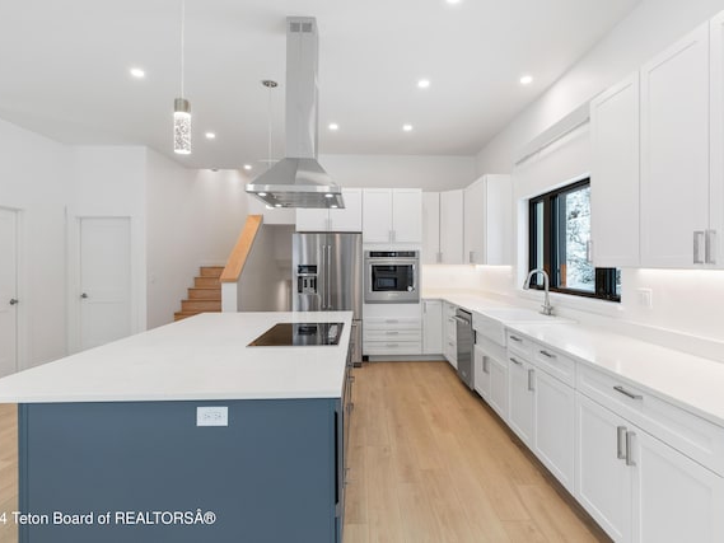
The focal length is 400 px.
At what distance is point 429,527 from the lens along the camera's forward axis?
6.62 ft

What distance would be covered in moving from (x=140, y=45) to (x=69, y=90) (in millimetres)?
1326

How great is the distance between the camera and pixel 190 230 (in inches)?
272

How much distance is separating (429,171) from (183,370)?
4.91m

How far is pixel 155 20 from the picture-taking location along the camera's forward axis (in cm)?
262

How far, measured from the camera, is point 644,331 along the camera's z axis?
91.0 inches

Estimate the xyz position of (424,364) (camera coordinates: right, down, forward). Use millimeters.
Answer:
(822, 1222, 5207)

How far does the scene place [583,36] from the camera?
2.76m

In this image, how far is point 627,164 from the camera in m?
2.08

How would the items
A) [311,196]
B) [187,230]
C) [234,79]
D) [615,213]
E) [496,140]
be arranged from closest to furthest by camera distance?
[615,213] < [311,196] < [234,79] < [496,140] < [187,230]

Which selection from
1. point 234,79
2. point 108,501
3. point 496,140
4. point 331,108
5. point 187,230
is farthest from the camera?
point 187,230

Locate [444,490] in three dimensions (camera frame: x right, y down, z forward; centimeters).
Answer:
(49, 130, 234)

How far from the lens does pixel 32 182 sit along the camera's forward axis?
15.8 ft

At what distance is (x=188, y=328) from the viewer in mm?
2737

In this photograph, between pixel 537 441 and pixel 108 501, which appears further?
pixel 537 441

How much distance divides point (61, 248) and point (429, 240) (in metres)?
4.90

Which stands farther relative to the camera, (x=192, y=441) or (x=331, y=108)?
(x=331, y=108)

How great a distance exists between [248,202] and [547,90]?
6484 mm

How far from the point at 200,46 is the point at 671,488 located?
366cm

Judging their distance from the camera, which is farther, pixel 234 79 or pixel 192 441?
pixel 234 79

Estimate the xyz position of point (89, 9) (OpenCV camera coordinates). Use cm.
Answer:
(-170, -164, 251)

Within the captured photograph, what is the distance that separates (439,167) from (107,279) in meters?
4.96

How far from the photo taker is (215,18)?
8.49 ft
